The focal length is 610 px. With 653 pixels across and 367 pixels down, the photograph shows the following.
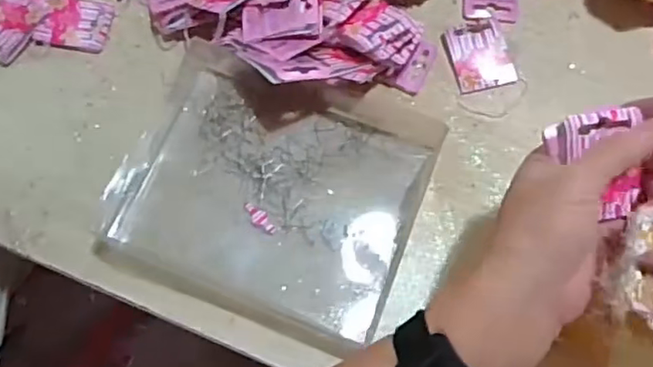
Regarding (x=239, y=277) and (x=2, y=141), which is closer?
(x=239, y=277)

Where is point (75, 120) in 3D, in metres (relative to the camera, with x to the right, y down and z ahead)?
(-0.203, -0.051, 0.492)

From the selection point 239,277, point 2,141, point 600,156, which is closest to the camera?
point 600,156

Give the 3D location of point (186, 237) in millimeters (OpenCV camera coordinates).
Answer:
(-105, 40, 455)

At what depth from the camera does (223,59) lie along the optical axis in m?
0.500

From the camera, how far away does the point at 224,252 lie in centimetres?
45.2

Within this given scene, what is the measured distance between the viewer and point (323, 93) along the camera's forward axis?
489 mm

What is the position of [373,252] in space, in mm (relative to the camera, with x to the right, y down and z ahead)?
(34, 50, 447)

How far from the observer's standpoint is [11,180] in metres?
0.485

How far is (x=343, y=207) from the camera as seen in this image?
1.517ft

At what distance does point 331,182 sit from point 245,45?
12.2cm

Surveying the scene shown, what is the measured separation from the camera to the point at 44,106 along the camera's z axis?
1.641 feet

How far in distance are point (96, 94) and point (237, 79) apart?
117 millimetres

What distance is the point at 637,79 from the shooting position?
0.492 metres

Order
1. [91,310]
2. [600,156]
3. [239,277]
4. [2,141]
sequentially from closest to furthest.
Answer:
[600,156], [239,277], [2,141], [91,310]

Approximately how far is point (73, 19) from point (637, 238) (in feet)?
1.497

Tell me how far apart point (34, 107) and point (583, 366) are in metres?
0.461

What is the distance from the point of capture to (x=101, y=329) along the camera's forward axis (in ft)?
3.545

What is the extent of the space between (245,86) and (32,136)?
17.8cm

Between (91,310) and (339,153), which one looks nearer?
(339,153)

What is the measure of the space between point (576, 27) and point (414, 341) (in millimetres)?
326

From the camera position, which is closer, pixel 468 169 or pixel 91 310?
pixel 468 169

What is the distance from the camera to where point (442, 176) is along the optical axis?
469 millimetres
